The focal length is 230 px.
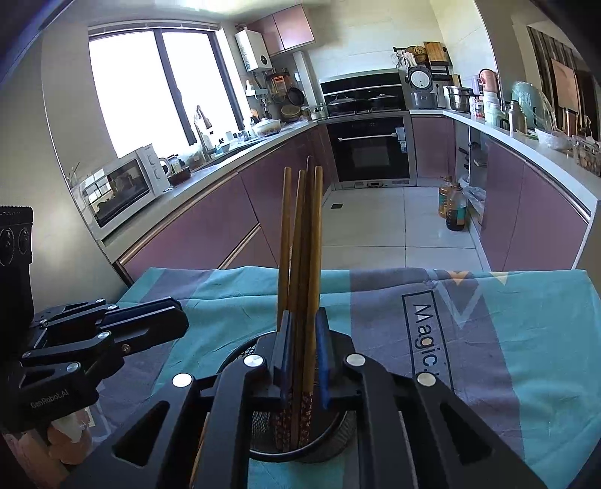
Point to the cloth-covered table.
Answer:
(507, 339)

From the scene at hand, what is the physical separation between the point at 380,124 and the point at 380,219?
95.6 cm

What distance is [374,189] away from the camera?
7.411 ft

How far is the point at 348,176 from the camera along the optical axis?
7.577ft

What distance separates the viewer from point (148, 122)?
1.129 meters

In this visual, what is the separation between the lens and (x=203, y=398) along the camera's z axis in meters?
0.064

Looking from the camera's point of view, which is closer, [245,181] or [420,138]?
[245,181]

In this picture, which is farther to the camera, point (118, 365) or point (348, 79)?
point (348, 79)

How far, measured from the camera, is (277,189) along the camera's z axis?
1.439m

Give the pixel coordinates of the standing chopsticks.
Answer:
(306, 241)

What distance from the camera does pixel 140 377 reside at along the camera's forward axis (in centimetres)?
24.9

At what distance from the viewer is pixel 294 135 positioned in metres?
1.649

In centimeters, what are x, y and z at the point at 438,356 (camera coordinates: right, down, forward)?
(13.6, 9.6, 18.9)

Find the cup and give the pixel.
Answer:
[338, 429]

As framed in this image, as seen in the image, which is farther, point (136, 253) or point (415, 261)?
point (415, 261)

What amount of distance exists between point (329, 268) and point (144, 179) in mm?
1185

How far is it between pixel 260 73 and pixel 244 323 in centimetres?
274.5

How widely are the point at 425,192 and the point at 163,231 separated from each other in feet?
7.191

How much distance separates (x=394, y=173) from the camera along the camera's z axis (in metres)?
2.098

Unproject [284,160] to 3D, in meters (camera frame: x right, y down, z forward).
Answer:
(-0.125, -0.704, 1.520)
